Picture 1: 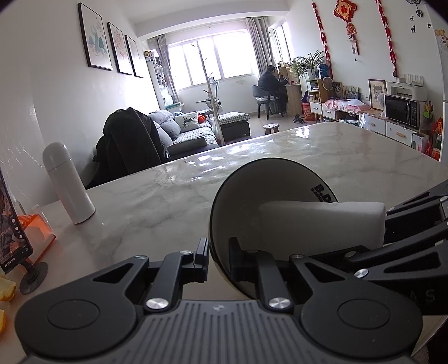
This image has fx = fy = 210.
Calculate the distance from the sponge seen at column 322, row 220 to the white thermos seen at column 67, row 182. Approx. 17.7 in
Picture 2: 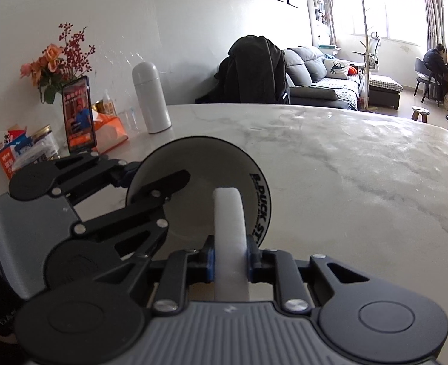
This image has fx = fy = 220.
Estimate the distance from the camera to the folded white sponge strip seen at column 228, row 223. Approx. 4.5 in
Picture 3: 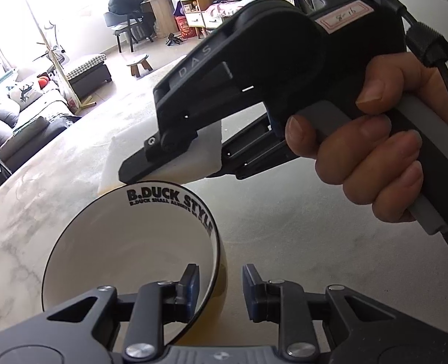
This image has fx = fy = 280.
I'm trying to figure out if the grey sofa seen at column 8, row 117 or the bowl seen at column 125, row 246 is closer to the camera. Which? The bowl
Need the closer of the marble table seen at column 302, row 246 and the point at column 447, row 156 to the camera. The point at column 447, row 156
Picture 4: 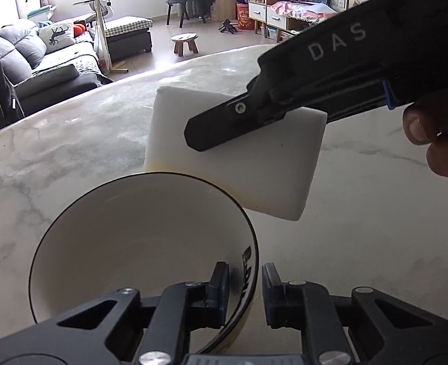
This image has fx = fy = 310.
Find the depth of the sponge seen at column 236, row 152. Approx. 6.1 in
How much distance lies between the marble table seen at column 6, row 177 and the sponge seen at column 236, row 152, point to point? Approx. 12.2 in
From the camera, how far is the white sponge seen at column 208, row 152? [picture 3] Approx. 6.4 in
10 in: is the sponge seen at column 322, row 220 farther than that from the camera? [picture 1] No
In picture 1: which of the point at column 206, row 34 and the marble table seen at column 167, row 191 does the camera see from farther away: The point at column 206, row 34
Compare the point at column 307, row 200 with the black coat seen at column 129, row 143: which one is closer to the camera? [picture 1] The point at column 307, row 200
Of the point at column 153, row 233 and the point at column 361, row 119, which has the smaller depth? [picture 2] The point at column 153, row 233
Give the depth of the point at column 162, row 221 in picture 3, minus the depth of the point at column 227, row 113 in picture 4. 1.3 in
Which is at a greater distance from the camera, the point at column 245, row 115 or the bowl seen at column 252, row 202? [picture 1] The point at column 245, row 115
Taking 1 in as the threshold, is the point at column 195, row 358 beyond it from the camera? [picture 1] Yes
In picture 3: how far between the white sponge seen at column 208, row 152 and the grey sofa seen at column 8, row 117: Approx. 104.5 in
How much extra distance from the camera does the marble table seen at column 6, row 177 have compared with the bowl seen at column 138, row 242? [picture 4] Approx. 5.9 in
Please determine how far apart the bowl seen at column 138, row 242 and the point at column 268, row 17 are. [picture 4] Approx. 133.3 in
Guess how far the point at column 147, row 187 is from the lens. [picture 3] Approx. 6.7 in
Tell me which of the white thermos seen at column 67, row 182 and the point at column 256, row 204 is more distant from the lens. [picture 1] The white thermos seen at column 67, row 182
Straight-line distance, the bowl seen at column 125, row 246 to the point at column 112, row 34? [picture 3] Approx. 191.0 in
